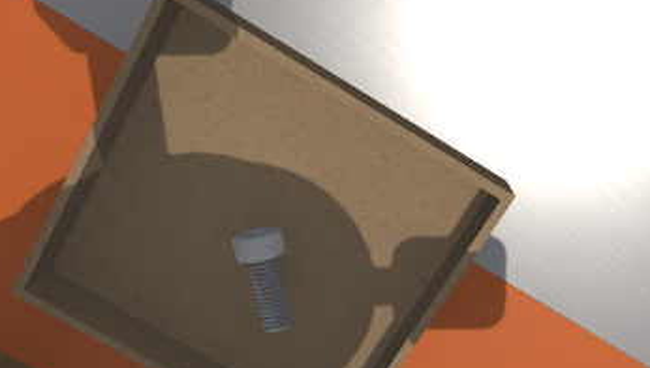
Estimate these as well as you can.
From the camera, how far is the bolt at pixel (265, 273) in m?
0.249m
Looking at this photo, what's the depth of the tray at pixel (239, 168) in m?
0.256m
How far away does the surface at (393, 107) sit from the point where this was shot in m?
0.251m
